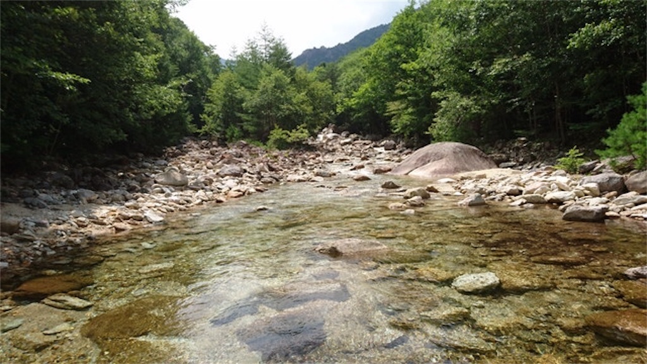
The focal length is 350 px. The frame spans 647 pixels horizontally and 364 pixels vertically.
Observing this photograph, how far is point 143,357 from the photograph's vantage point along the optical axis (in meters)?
2.72

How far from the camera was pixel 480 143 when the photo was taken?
58.1 feet

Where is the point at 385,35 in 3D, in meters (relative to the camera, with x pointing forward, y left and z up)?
(30.38, -5.38, 12.79)

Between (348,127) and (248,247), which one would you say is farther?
(348,127)

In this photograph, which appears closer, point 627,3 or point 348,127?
point 627,3

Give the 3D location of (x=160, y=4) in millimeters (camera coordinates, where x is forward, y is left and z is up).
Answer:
(16734, 7865, 8565)

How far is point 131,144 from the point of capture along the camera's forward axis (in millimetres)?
15922

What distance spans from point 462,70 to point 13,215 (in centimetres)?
1718

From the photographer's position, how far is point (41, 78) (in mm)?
7273

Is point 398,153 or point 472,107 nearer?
point 472,107

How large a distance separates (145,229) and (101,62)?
638 cm

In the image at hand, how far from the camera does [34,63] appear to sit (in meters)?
6.28

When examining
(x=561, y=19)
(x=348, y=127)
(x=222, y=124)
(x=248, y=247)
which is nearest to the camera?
(x=248, y=247)

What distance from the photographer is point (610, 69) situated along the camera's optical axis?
10727mm

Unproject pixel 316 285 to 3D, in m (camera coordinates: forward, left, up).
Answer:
(3.93, 0.07, -1.17)

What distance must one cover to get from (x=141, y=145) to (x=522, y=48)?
55.1ft

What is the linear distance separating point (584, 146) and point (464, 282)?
1192 centimetres

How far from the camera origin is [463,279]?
3840 millimetres

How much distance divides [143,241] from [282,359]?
444cm

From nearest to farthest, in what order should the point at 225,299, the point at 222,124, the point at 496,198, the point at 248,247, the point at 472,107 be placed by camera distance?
the point at 225,299
the point at 248,247
the point at 496,198
the point at 472,107
the point at 222,124

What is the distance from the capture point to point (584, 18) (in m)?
11.2

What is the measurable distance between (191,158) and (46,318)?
45.4ft

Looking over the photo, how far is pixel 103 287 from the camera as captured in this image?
412 cm
